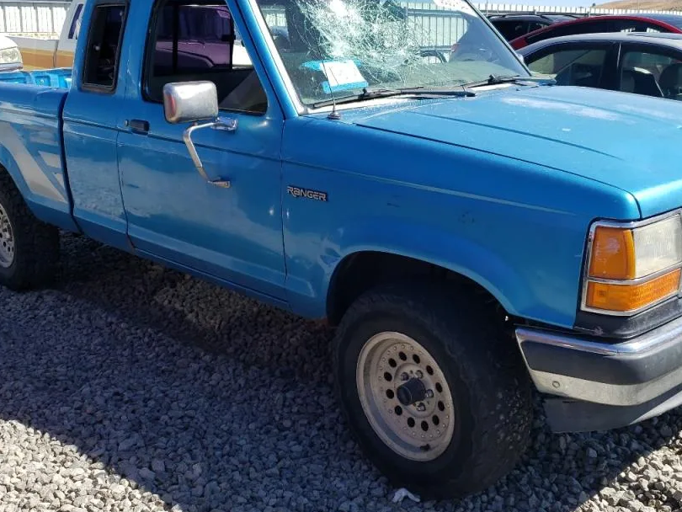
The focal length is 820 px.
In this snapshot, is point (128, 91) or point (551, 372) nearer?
point (551, 372)

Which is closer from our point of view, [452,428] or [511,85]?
[452,428]

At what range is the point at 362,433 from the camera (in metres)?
3.40

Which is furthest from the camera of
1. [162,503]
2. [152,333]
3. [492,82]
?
[152,333]

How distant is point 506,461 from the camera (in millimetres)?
3043

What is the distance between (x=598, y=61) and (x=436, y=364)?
4.30 meters

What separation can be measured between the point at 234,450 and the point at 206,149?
1346 millimetres

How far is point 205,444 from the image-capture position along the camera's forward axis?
3.68 meters

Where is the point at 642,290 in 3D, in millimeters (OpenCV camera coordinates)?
(947, 107, 2597)

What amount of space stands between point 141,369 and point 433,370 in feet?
6.41

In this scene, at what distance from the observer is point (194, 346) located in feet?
15.4

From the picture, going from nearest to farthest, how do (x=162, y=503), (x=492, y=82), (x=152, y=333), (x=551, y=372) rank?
(x=551, y=372) → (x=162, y=503) → (x=492, y=82) → (x=152, y=333)

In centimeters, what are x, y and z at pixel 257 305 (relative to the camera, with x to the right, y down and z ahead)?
(-53, 31, 517)

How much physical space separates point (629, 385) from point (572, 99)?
5.14 ft

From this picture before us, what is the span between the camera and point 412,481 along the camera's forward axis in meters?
3.24

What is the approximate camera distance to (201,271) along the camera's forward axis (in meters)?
4.07

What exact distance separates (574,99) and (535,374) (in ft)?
4.96

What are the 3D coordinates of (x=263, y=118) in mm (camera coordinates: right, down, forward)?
(-331, -585, 3478)

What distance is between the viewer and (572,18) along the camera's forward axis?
10570mm

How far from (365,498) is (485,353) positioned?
0.84m

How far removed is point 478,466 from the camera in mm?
3019

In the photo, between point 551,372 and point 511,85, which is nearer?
point 551,372

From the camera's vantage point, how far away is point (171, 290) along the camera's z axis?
556 centimetres
